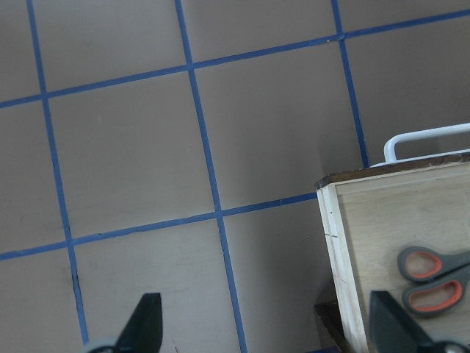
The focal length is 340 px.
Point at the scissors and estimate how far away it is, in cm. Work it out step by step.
Pixel: (441, 275)
Opposite edges: (433, 251), (433, 314)
Size in the image = 314 - 251 = 63 px
Physical size: about 7.2 cm
Depth = focal length * physical size / size in the image = 340 * 7.2 / 63 = 38.9 cm
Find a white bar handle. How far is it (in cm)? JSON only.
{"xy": [441, 132], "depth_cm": 39.1}
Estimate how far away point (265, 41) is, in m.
0.54
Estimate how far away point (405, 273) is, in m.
0.40
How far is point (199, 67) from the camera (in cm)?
54.4
